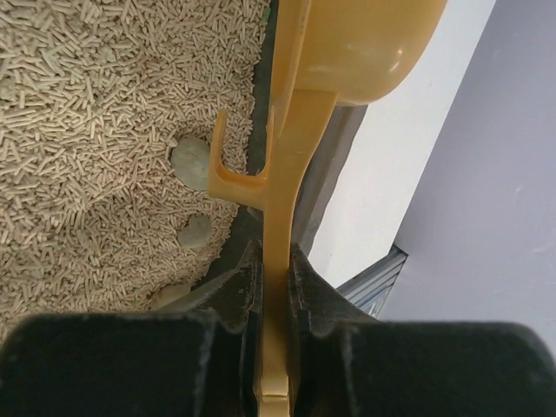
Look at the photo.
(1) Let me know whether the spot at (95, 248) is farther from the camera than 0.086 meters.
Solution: yes
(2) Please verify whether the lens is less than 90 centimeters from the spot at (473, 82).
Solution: yes
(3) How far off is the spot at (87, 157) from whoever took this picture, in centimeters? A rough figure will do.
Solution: 14 centimeters, roughly.
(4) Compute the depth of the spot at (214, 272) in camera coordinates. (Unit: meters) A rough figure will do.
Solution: Estimated at 0.23 meters.
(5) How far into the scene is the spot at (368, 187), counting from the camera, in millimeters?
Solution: 386 millimeters from the camera.
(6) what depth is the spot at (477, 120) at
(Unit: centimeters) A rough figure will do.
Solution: I'd say 48 centimeters.
